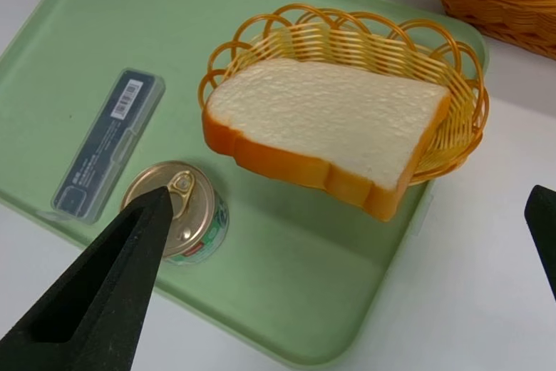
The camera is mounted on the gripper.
Longest visible extent of the case?
a. 5.1 inches b. 11.0 inches c. 2.3 inches d. 1.1 inches
Answer: a
Width of the case please.
a. 5.3 inches b. 2.8 inches c. 1.5 inches d. 10.0 inches
Answer: c
From this vantage point, how far off is the case?
a. 4.0 inches b. 13.7 inches c. 7.4 inches
Answer: b
From where this photo was taken, how far away is the table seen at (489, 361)?
a. 15.6 inches b. 10.8 inches c. 22.6 inches
Answer: b
